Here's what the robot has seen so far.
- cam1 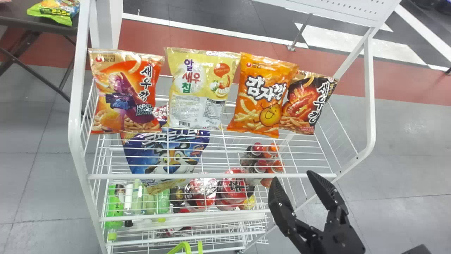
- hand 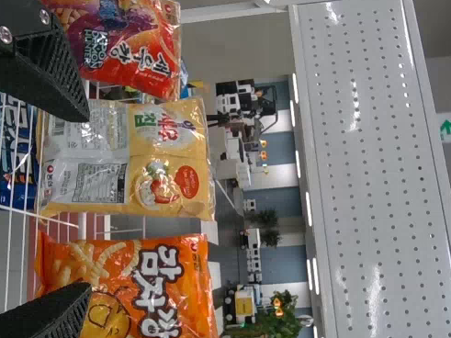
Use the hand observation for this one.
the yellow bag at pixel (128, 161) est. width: 0.150 metres.
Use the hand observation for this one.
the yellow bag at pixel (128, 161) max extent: 0.213 metres.
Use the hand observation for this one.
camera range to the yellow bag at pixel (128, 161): 0.470 metres.
